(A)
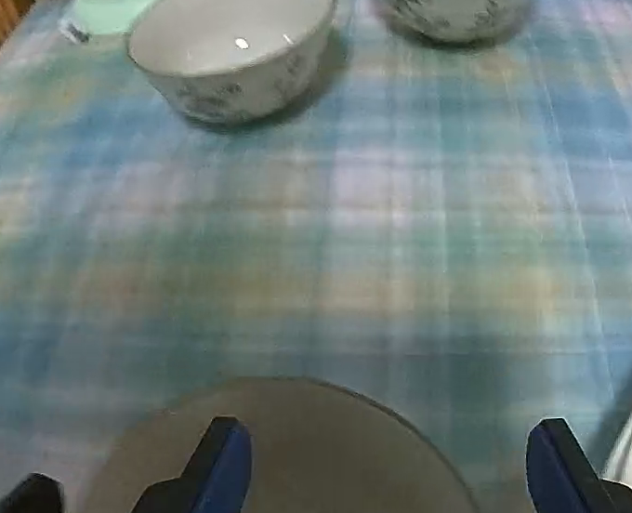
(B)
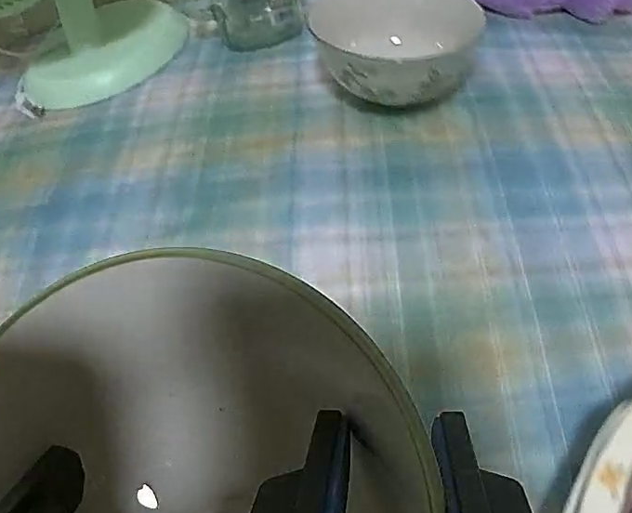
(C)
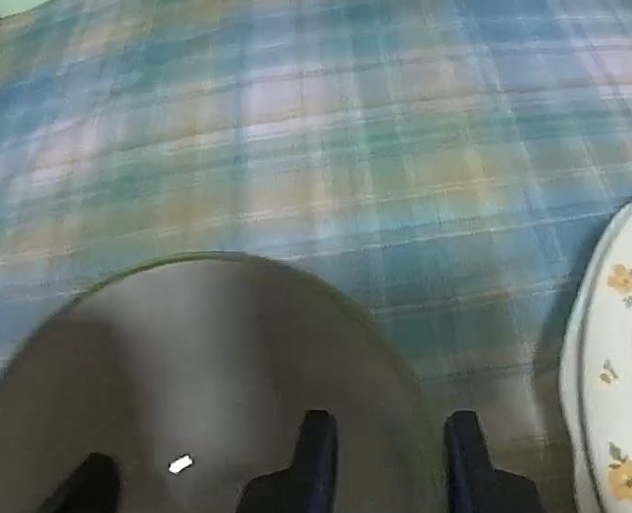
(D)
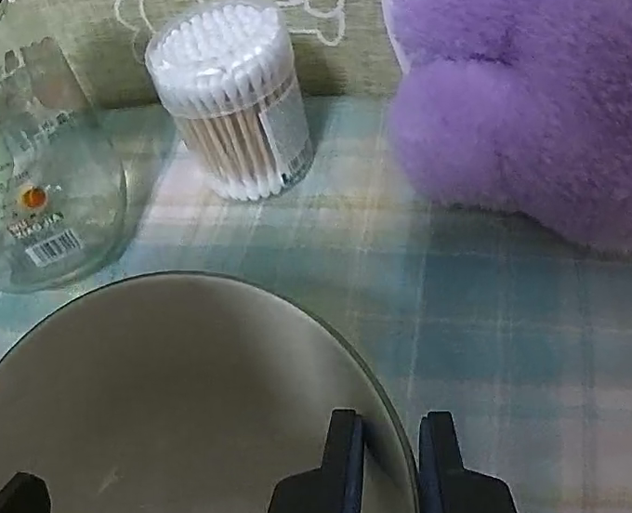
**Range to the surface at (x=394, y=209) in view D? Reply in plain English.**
The camera is 23.9cm from the surface at (x=394, y=209) in view D.

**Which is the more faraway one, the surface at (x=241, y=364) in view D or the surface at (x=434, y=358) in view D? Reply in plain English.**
Farther: the surface at (x=434, y=358) in view D

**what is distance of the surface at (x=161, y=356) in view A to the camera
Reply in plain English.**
The camera is 26.7cm from the surface at (x=161, y=356) in view A.

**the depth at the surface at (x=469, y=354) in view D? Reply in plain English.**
Maybe 19.5cm.

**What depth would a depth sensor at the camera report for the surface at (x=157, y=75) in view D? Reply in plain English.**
Roughly 21.2cm from the viewpoint.

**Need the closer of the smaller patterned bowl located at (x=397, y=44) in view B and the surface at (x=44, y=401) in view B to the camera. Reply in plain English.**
The surface at (x=44, y=401) in view B is closest.

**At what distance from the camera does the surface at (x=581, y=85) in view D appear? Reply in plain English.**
17.4cm from the camera.

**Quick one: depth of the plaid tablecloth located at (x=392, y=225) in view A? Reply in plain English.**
It's roughly 29.4cm from the lens.

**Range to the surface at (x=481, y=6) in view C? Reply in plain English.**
Close to 31.5cm.

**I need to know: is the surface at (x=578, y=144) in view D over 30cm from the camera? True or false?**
False

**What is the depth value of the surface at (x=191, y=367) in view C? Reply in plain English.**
It's roughly 15.7cm from the lens.

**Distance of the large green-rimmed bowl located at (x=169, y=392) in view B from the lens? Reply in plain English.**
15.2cm from the camera.

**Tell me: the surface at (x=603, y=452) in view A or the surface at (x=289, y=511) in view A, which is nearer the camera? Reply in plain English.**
The surface at (x=289, y=511) in view A, by the look of it.

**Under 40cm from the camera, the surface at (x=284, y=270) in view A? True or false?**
True

